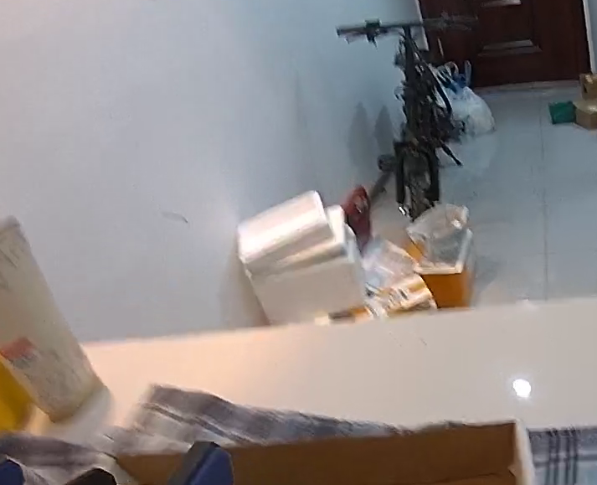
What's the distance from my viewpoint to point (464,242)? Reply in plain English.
I'd estimate 5.0 feet.
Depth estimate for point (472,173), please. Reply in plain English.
Depth: 8.1 feet.
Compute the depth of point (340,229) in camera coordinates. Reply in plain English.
Approximately 4.5 feet.
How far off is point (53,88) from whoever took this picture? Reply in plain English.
3.1 feet.
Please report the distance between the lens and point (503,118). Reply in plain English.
10.1 feet, roughly.
